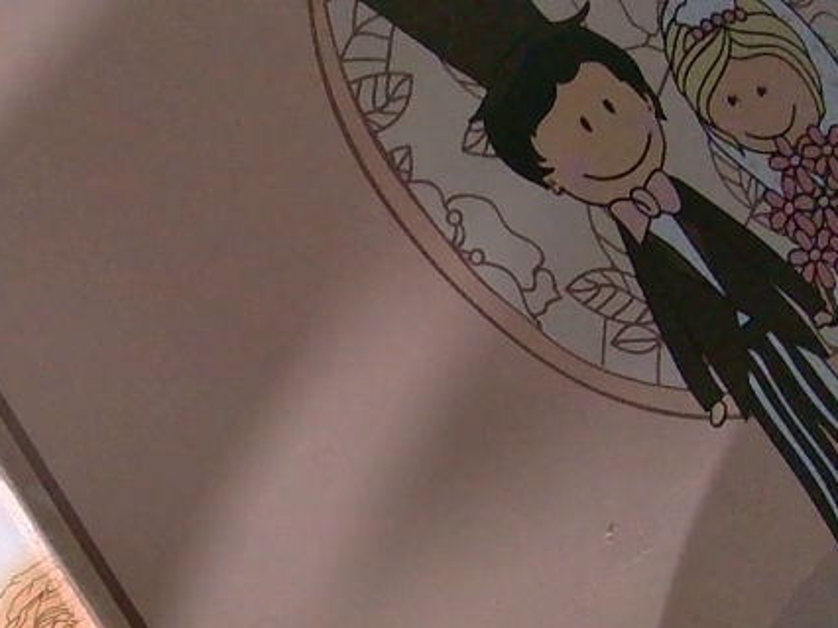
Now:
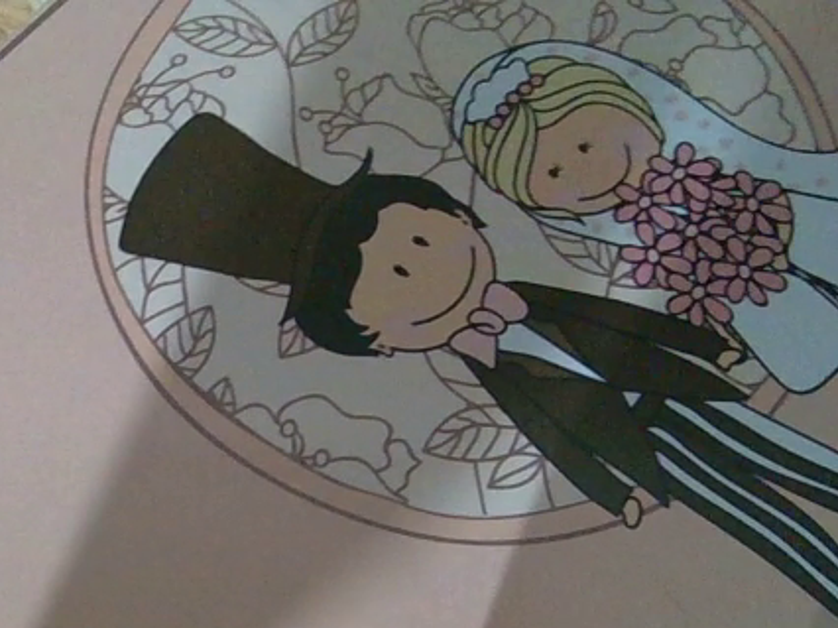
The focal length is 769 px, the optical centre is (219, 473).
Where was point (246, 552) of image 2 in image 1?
[298, 263]
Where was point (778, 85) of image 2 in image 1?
out of view
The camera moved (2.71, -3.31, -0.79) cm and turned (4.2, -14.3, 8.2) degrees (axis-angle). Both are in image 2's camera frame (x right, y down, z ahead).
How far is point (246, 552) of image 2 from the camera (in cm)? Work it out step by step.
Same point in image 1: (298, 263)
Lens distortion: small
Without the rotation = (298, 263) rotated by (-4.2, 14.3, -8.2) degrees = (469, 290)
Parallax in y = 290 − 552 = -262 px
Pixels from centre = 290 − 473 = -183 px
Depth = (focal length × move down − pixels from centre × move ahead) / parallax = (769 × (-3.31) − (-183) × (-0.79)) / (-262) = (-2545.39 − 144.57) / (-262) = -2689.96 / (-262) = 10.3 cm
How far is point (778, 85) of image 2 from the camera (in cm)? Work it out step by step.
Same point in image 1: out of view, so can't triangulate
Depth by eye ≈ 11.9 cm
